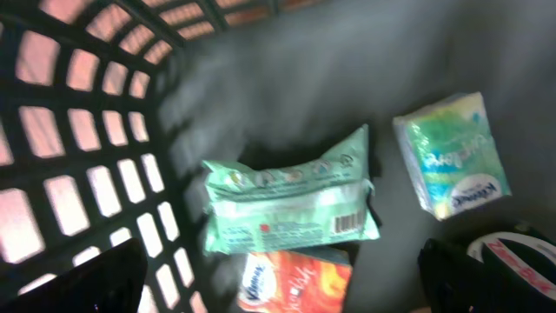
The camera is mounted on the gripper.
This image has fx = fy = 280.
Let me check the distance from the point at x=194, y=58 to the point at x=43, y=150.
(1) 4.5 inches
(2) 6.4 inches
(1)
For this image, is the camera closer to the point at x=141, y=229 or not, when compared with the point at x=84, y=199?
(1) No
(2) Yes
(1)
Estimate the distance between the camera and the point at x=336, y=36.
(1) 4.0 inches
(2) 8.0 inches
(2)
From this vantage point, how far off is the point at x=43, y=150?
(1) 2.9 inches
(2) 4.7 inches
(2)
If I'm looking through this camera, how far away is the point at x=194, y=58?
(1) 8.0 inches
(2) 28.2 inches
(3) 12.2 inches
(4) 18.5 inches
(1)
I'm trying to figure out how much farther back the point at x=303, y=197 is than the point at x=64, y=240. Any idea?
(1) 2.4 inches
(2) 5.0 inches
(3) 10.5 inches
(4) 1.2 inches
(1)
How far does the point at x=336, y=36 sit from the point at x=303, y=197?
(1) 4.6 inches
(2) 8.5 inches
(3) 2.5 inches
(1)
